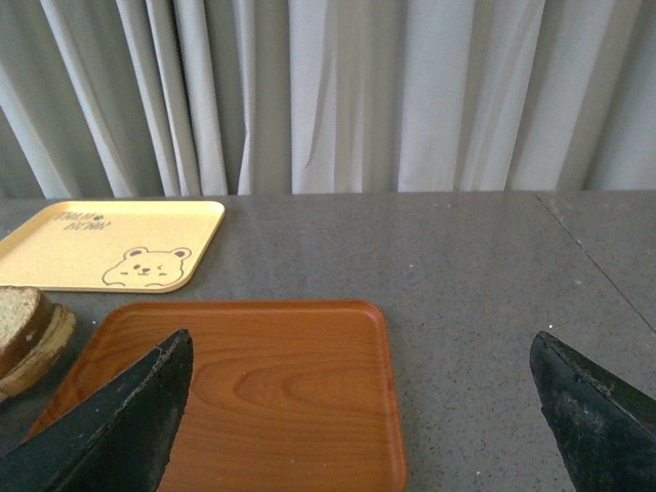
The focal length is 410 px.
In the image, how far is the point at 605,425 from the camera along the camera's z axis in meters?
0.075

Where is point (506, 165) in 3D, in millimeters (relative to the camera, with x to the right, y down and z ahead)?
(290, -139, 661)

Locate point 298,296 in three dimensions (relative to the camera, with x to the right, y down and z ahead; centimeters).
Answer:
(-3.5, 5.5, 48.8)

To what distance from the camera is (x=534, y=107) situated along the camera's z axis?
622mm

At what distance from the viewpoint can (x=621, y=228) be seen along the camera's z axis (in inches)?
23.80

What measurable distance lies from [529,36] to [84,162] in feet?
2.421

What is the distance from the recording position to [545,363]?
9.3 centimetres

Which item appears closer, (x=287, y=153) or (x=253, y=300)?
(x=253, y=300)

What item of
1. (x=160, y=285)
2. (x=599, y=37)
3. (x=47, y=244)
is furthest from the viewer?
(x=47, y=244)

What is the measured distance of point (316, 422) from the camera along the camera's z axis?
13.66 inches

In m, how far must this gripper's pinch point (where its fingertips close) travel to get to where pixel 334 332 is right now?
0.339

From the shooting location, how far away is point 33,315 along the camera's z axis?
0.355m

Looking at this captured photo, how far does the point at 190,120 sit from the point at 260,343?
413 millimetres

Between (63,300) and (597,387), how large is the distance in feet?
1.842

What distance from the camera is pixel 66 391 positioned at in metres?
0.375

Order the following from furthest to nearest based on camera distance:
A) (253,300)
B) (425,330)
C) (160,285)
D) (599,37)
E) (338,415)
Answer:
(599,37)
(160,285)
(253,300)
(425,330)
(338,415)

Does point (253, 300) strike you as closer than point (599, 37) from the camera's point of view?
Yes

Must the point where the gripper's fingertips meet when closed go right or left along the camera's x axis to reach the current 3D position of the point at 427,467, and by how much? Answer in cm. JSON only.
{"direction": "right", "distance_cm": 7.0}

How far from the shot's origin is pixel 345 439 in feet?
1.093

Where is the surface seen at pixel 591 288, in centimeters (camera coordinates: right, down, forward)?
(31.8, 4.5, 48.8)

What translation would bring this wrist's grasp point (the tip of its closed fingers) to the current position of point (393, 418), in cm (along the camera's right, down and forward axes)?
(4.7, 12.0, 24.6)

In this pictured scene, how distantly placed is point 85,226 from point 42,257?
8.8 centimetres

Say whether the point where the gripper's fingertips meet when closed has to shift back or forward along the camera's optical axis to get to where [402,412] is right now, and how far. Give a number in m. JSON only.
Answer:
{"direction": "forward", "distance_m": 0.254}

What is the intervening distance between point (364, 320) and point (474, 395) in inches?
5.26

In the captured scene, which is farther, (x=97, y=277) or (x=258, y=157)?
(x=258, y=157)

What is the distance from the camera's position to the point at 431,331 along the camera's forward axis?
1.429 feet

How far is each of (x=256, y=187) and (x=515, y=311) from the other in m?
0.465
